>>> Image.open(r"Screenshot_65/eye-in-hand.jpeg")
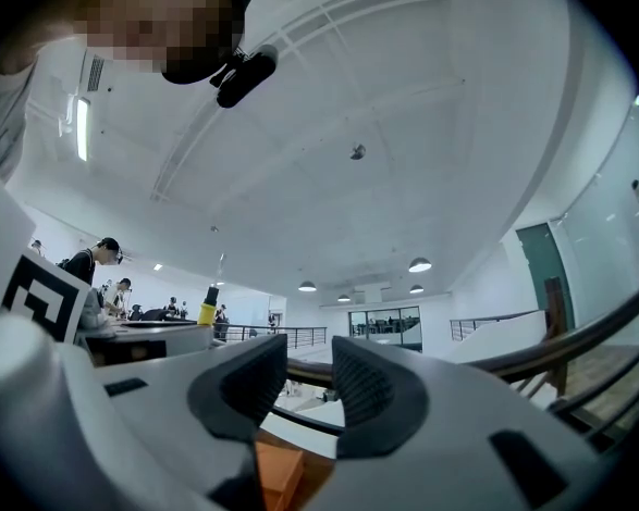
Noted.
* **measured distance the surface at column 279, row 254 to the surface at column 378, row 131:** 3.72 m
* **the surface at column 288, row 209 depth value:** 3.19 m
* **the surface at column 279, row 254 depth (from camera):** 4.54 m
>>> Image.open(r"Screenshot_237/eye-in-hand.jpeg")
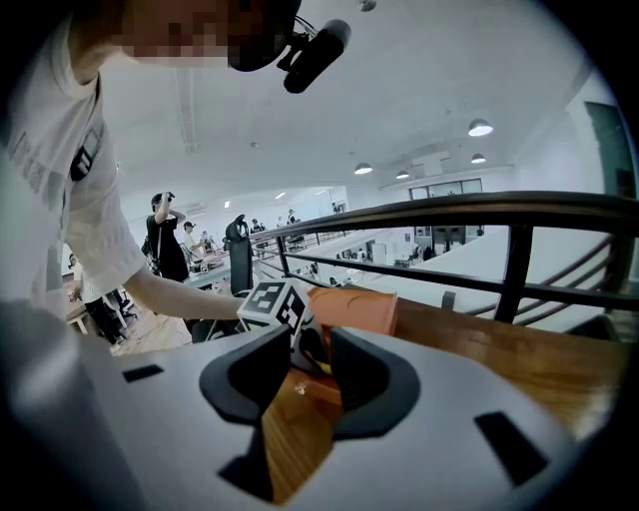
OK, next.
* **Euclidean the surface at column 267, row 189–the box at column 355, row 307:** 4.09 m
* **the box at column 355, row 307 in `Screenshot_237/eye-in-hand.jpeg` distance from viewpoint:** 0.33 m
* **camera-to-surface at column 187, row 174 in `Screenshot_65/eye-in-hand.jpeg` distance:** 2.25 m
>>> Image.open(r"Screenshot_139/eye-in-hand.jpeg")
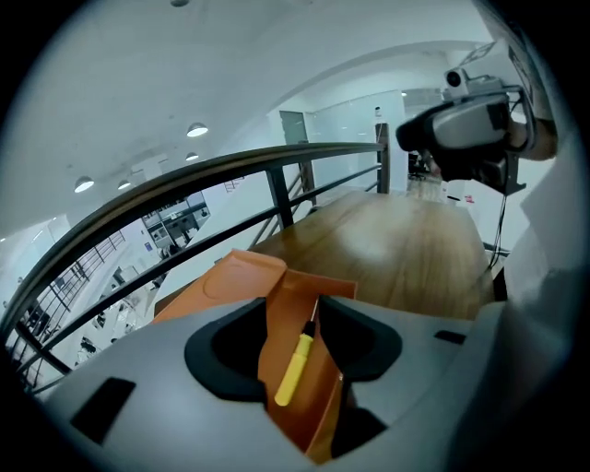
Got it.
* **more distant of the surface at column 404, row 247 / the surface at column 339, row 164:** the surface at column 339, row 164
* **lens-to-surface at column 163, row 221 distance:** 4.72 m
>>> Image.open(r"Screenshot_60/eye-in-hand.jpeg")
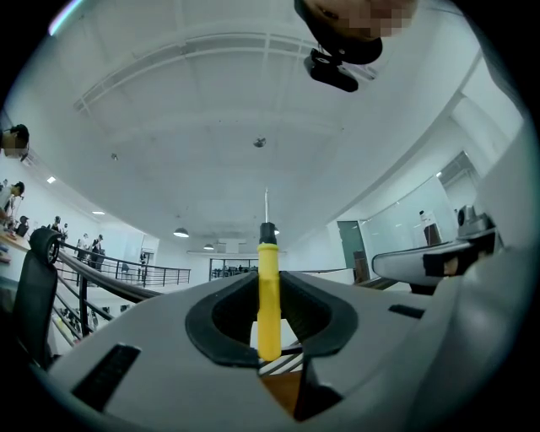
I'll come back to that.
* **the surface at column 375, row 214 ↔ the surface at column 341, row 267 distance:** 2.09 m
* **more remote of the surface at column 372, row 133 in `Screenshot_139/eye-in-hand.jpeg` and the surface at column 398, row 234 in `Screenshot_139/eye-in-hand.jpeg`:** the surface at column 372, row 133 in `Screenshot_139/eye-in-hand.jpeg`
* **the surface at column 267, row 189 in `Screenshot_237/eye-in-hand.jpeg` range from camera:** 3.74 m
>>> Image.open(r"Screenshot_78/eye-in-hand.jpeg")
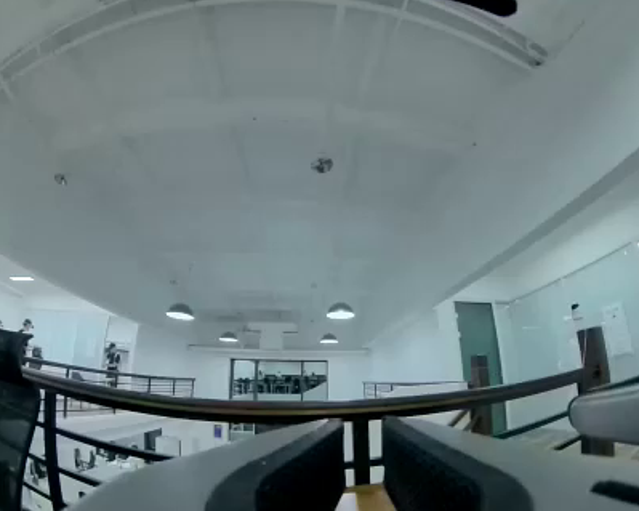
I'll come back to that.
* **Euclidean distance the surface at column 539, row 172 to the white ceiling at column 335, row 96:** 1.99 m
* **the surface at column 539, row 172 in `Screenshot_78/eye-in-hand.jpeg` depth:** 1.60 m
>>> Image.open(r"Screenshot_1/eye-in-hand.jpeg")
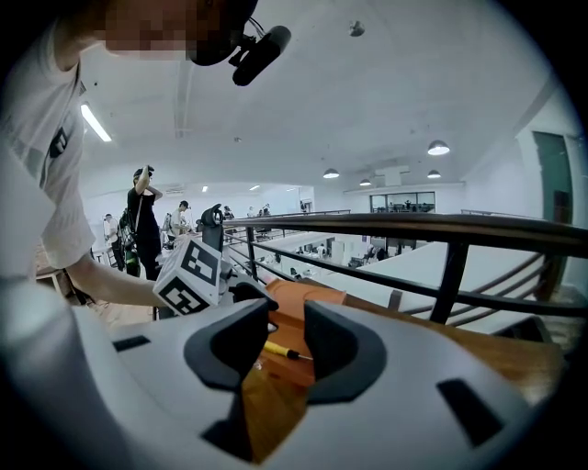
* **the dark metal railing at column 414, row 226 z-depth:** 0.29 m
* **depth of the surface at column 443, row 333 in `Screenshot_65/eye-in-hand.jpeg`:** 4.76 m
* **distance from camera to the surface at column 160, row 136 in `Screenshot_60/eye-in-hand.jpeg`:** 1.84 m
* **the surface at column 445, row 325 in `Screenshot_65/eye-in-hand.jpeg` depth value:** 4.79 m
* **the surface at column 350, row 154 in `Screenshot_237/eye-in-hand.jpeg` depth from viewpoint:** 4.02 m
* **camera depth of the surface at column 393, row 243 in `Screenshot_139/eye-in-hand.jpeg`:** 0.30 m
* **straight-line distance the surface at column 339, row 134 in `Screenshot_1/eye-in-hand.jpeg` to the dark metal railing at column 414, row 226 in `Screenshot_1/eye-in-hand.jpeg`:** 3.98 m
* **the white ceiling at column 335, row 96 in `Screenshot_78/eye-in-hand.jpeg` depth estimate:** 2.22 m
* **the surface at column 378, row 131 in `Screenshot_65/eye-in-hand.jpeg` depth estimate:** 1.88 m
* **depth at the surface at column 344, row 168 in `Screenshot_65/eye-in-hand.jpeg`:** 2.44 m
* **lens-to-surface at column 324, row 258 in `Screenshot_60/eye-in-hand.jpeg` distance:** 3.49 m
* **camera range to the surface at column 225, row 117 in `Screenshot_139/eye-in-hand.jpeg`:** 3.10 m
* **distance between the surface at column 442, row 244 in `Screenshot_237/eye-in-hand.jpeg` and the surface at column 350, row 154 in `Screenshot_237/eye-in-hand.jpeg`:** 5.16 m
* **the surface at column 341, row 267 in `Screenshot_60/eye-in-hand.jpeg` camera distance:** 2.88 m
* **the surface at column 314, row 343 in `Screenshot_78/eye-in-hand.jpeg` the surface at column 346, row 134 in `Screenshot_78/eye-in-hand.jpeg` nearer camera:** the surface at column 346, row 134 in `Screenshot_78/eye-in-hand.jpeg`
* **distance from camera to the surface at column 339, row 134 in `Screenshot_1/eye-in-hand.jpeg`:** 3.08 m
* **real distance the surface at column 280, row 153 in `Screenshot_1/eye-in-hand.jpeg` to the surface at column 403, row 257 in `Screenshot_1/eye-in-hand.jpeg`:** 3.87 m
